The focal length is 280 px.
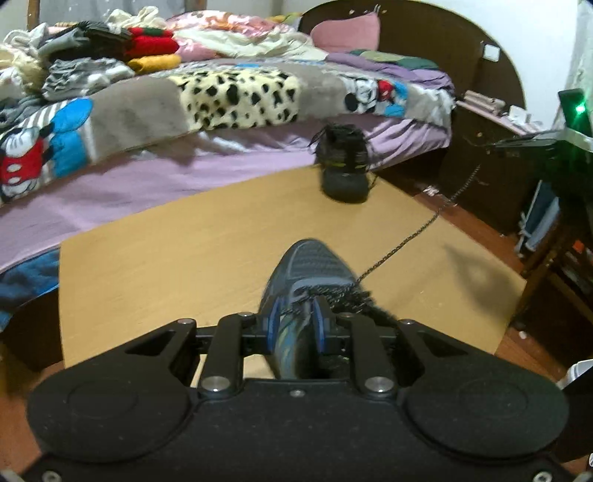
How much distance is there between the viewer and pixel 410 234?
43.5 cm

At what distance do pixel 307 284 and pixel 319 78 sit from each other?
0.607 metres

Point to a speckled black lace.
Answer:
(406, 241)

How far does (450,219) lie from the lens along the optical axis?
1.090m

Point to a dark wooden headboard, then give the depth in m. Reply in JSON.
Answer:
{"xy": [426, 41], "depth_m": 1.118}

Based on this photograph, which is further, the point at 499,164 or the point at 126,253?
the point at 499,164

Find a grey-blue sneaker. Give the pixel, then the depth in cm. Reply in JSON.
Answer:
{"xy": [311, 267], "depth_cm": 26.1}

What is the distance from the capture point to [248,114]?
0.541 m

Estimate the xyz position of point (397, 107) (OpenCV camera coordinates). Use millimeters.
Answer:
(350, -463, 851)

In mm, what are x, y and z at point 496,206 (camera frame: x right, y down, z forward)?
(902, -148, 1015)

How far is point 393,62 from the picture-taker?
106.1 cm

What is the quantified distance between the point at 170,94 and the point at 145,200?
20.3cm

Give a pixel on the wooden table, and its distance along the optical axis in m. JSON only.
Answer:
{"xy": [185, 252], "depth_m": 0.352}

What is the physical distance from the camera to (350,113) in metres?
0.721

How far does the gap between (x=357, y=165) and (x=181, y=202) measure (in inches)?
12.32

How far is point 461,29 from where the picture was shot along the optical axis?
3.153 feet

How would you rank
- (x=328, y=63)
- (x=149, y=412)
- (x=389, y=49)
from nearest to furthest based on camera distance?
(x=149, y=412) < (x=328, y=63) < (x=389, y=49)

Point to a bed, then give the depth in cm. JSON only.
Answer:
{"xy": [185, 111], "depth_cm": 44.1}

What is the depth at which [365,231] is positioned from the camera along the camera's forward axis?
42.9cm

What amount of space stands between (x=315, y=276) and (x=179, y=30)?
1581 mm

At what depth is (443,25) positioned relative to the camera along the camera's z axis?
1.020 metres

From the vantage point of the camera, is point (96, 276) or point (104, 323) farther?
point (96, 276)
